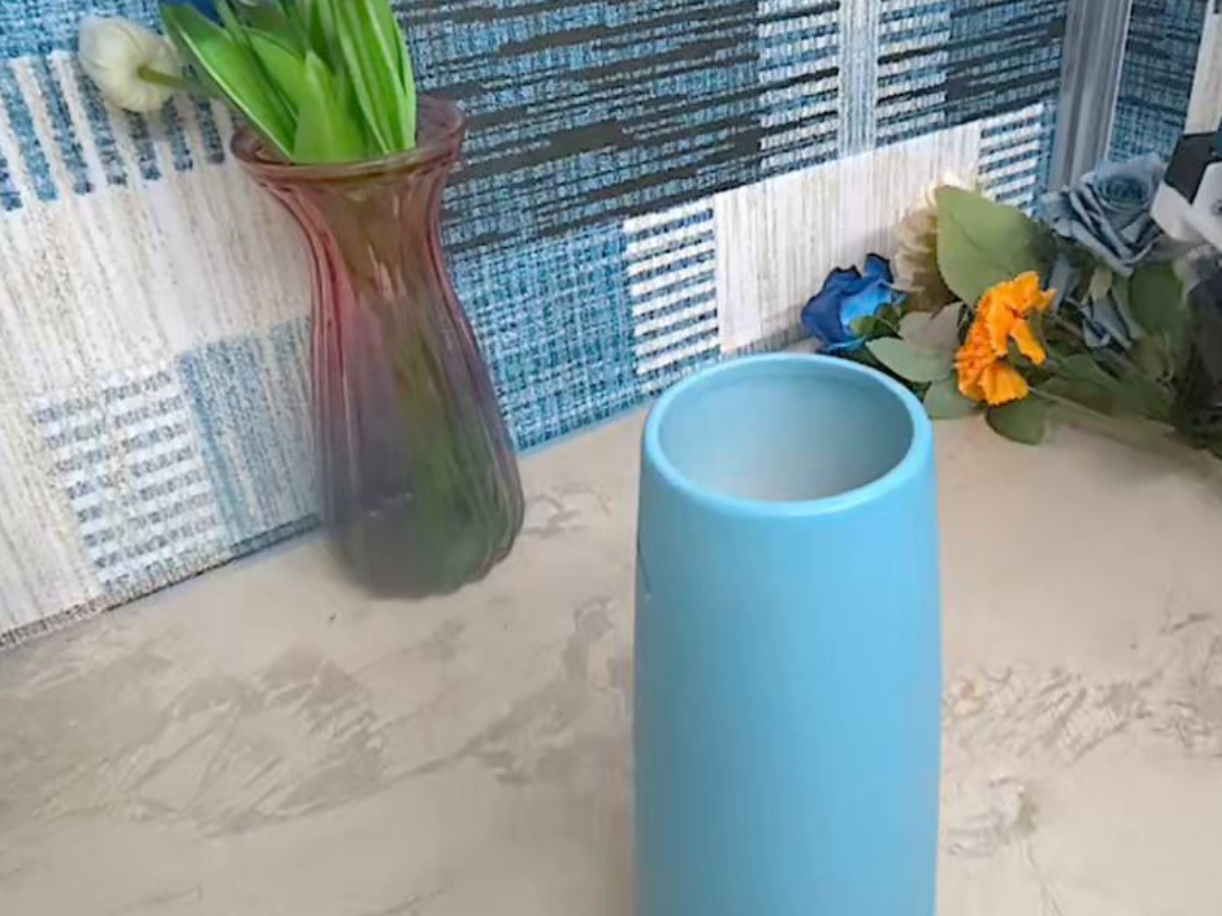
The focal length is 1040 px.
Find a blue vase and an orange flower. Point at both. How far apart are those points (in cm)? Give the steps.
Blue vase: pixel (783, 513), depth ~ 22.3 cm
Orange flower: pixel (1000, 325), depth ~ 61.9 cm
Difference across the image ~ 16.6 cm
Depth difference = 61.9 - 22.3 = 39.6 cm
Straight-line distance = sqrt(difference across the image**2 + depth difference**2) = sqrt(16.6**2 + 39.6**2) = 42.9 cm
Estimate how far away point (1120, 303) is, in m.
0.629
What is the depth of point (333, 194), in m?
0.431
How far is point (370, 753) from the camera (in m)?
0.457
